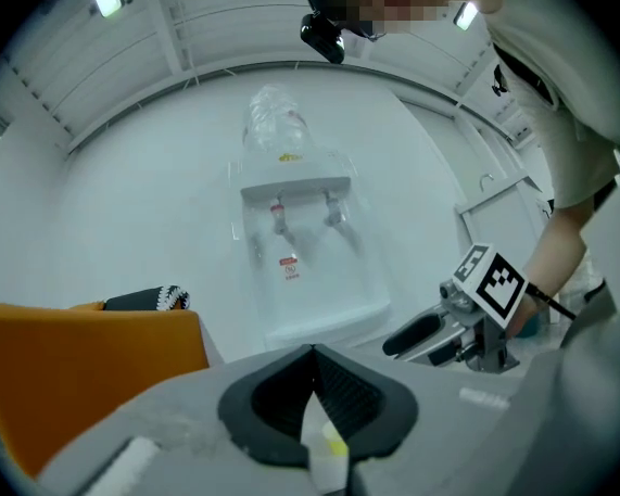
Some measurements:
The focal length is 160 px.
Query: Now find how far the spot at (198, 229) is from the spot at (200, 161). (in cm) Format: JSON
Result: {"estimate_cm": 43.8}
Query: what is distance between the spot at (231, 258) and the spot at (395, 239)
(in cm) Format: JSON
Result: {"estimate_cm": 75.4}
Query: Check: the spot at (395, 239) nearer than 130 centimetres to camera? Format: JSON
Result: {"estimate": true}
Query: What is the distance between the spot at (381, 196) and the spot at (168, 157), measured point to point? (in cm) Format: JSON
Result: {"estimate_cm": 128.9}
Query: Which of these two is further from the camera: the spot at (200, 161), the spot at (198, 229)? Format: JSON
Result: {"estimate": "spot at (200, 161)"}
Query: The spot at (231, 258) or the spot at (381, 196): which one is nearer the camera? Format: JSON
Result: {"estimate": "spot at (231, 258)"}
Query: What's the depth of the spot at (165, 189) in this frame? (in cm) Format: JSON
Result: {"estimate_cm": 71.3}
